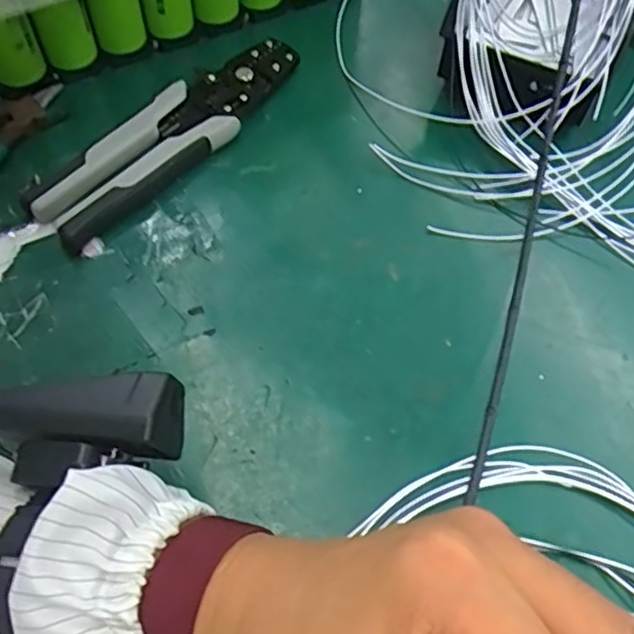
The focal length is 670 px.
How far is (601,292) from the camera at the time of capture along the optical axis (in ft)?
1.234

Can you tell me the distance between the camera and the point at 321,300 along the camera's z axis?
14.41 inches

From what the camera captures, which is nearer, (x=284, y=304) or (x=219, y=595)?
(x=219, y=595)

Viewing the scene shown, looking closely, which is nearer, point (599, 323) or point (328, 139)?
point (599, 323)

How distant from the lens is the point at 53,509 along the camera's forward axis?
20.8 centimetres

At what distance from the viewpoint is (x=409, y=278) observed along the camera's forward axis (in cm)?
37.7

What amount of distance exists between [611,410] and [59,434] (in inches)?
10.36

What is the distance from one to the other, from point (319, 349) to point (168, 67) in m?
0.229

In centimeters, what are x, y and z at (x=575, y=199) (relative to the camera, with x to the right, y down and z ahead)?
(15.3, -7.0, 39.5)

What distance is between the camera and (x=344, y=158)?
0.419 m

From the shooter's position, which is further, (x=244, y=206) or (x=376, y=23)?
(x=376, y=23)

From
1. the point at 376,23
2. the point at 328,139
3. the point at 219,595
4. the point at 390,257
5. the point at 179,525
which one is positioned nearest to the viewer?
the point at 219,595

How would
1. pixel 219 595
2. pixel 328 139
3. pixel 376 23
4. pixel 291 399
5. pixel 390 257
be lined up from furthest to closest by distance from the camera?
pixel 376 23, pixel 328 139, pixel 390 257, pixel 291 399, pixel 219 595

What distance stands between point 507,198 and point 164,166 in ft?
0.681

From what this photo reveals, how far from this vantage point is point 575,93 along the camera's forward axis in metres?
0.391

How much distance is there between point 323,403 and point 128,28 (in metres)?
0.302

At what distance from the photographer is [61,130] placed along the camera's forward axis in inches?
16.51

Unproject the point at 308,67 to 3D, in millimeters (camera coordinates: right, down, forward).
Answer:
(-6, -172, 461)

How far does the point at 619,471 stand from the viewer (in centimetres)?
32.3

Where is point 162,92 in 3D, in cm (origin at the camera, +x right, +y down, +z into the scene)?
(-9.9, -14.3, 42.4)

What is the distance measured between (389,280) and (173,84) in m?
0.194

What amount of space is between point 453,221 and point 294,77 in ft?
0.511

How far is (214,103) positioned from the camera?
16.86 inches
